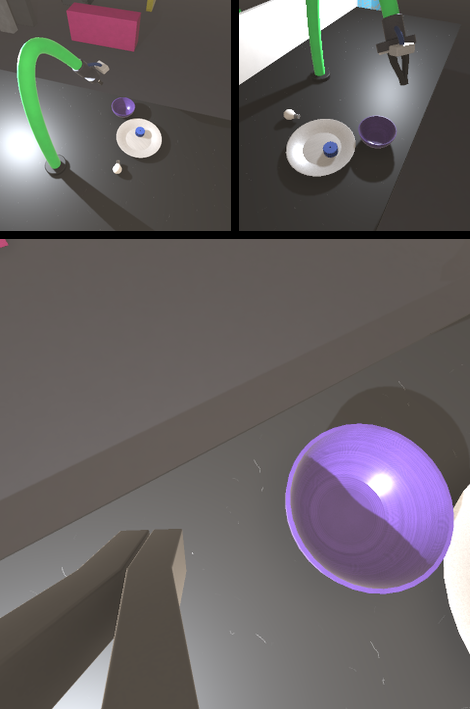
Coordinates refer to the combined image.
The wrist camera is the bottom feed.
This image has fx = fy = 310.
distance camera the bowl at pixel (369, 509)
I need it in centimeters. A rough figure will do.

25 cm

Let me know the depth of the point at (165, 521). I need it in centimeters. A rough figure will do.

25 cm

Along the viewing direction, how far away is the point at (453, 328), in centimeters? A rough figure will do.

32 cm

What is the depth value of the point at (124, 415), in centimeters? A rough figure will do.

109 cm

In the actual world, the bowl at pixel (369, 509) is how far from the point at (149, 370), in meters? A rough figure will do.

1.06 m

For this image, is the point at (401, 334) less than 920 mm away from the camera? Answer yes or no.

no

